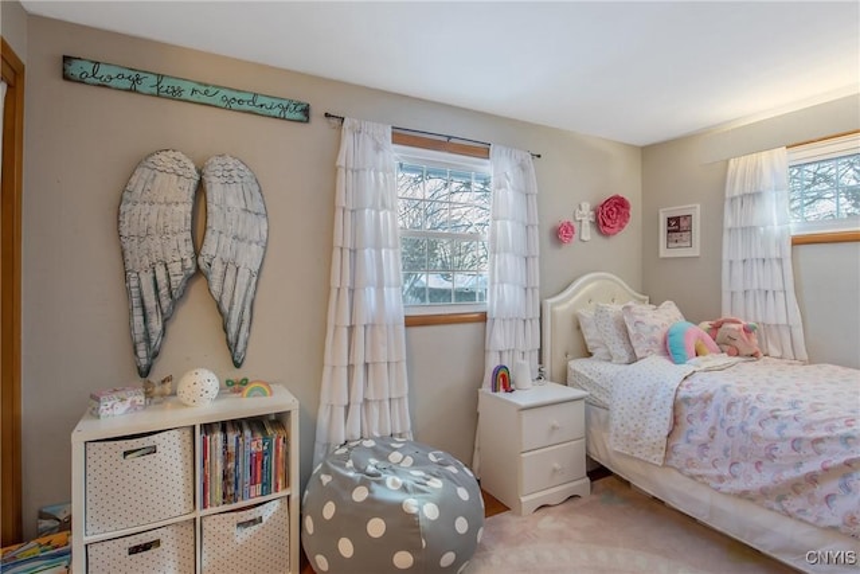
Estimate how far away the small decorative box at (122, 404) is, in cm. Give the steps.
Edges: (90, 407), (146, 396)
True span ≈ 21.3 cm
Span in pixels = √((146 - 90)² + (407 - 396)²) = 57 px
Focal length ≈ 410 px
Distance from the camera = focal length · true span / span in pixels = 410 · 21.3 / 57 = 153.2 cm
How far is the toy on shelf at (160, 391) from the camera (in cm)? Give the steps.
Edges: (144, 392), (173, 386)
True span ≈ 12.7 cm
Span in pixels = √((173 - 144)² + (392 - 386)²) = 30 px
Distance from the camera = focal length · true span / span in pixels = 410 · 12.7 / 30 = 173.6 cm
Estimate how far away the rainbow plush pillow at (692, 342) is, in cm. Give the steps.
Edges: (665, 349), (719, 349)
True span ≈ 32.0 cm
Span in pixels = 719 - 665 = 54 px
Distance from the camera = focal length · true span / span in pixels = 410 · 32.0 / 54 = 243.0 cm
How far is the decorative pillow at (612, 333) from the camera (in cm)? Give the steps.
Edges: (605, 303), (621, 364)
True span ≈ 40.1 cm
Span in pixels = √((621 - 605)² + (364 - 303)²) = 63 px
Distance from the camera = focal length · true span / span in pixels = 410 · 40.1 / 63 = 261.0 cm
